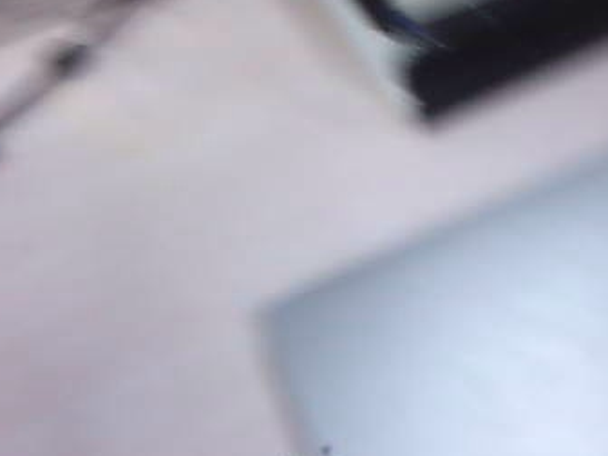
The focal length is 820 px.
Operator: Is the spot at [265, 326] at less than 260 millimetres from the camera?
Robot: no
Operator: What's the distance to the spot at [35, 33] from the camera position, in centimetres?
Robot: 57.0 centimetres
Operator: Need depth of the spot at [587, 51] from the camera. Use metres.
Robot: 0.460 metres
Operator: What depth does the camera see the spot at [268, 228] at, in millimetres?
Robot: 438 millimetres
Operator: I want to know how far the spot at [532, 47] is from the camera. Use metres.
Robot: 0.445 metres
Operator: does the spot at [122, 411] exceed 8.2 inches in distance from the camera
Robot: yes
